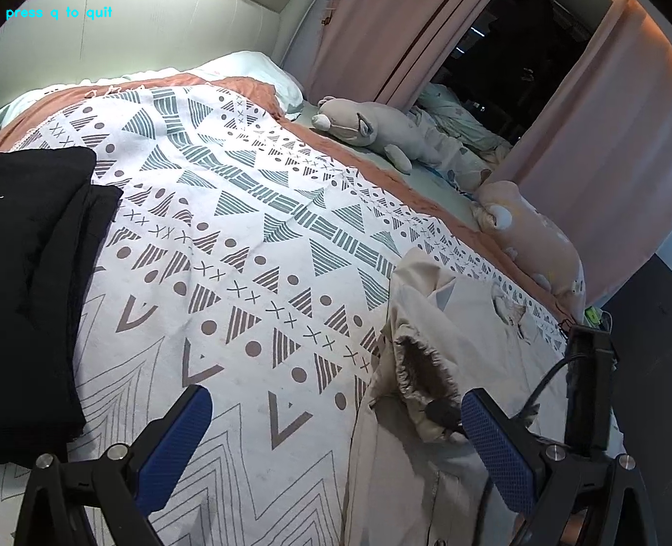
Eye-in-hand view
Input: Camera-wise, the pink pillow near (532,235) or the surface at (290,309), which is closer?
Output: The surface at (290,309).
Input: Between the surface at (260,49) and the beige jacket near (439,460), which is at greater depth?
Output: The surface at (260,49).
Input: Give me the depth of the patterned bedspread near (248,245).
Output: 346 mm.
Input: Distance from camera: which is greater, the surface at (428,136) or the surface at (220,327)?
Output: The surface at (428,136).
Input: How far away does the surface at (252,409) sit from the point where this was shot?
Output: 201 mm.
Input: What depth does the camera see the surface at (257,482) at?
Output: 161 mm.
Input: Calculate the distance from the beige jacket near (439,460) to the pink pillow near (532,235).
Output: 949 mm.
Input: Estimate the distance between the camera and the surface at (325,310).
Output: 330 mm.
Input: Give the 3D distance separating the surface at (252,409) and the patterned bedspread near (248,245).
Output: 201 mm.
